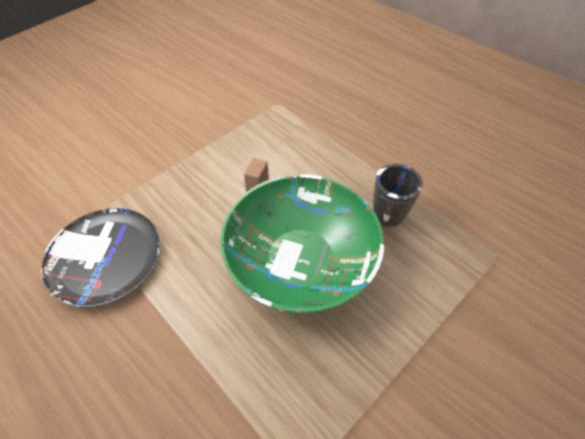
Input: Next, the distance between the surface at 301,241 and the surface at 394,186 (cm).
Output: 13.5 cm
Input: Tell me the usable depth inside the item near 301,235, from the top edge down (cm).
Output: 4.6 cm
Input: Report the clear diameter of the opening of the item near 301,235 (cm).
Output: 16.8 cm
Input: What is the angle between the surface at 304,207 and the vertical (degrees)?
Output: 55°
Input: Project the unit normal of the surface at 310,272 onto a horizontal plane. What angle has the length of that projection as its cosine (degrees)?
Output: 90°
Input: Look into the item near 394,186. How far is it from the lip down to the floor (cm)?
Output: 5.9 cm
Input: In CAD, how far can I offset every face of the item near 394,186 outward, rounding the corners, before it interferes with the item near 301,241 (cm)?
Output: 1.5 cm
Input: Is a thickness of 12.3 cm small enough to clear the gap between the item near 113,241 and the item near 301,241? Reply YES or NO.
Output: NO
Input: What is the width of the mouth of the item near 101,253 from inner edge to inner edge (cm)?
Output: 12.9 cm
